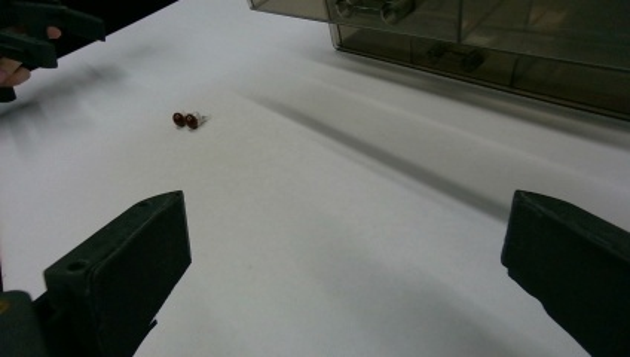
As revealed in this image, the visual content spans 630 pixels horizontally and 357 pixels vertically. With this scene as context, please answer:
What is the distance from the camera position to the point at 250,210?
18.5 cm

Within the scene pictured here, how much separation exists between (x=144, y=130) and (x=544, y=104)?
29.6 centimetres

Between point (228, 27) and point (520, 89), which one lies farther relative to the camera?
point (228, 27)

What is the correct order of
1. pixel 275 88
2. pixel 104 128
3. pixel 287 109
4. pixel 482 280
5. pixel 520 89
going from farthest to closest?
1. pixel 104 128
2. pixel 275 88
3. pixel 287 109
4. pixel 520 89
5. pixel 482 280

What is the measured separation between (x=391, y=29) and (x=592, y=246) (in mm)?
112

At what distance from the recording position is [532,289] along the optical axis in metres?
0.08

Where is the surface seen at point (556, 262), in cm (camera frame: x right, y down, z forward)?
(5.4, 1.9, 7.1)

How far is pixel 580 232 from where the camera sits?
0.07 metres

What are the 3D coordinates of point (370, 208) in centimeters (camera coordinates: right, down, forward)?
(2.9, 1.6, 16.5)

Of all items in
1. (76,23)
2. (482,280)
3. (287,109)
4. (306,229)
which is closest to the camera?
(482,280)

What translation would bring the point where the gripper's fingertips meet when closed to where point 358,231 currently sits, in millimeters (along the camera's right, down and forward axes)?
(13, 19, 45)

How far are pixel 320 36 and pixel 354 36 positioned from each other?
2.52 inches

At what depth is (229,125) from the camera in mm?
251

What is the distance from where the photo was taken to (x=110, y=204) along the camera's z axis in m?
0.22

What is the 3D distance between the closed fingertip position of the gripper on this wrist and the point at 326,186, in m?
0.07

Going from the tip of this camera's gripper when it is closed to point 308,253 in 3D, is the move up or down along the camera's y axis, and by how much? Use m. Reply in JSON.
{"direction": "down", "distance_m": 0.030}

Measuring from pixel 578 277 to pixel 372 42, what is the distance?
230mm

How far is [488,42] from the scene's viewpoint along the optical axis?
118mm

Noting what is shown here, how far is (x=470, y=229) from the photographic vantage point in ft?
0.47

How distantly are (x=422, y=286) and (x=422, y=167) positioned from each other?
0.07 m

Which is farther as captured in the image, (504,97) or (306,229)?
(504,97)

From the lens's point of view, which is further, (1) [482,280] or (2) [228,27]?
(2) [228,27]

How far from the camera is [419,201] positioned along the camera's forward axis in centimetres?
16.1

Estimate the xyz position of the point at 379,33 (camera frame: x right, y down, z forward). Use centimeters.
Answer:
(5.0, -11.1, 24.8)

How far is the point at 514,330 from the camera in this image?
0.11 m

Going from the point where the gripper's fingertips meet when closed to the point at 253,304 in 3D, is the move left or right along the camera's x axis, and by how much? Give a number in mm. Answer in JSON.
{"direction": "left", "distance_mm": 36}
